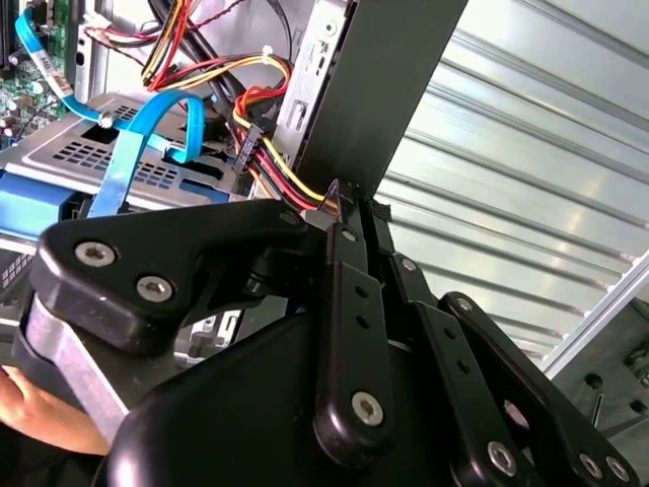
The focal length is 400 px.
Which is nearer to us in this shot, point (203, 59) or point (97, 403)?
point (97, 403)
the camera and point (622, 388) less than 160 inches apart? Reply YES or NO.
YES
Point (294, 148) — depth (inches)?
6.5 inches
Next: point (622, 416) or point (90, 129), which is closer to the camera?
point (90, 129)
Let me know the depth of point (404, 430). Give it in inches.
2.9 inches
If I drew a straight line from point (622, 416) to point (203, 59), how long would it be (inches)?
100.6 inches
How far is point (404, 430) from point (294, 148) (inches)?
4.7 inches
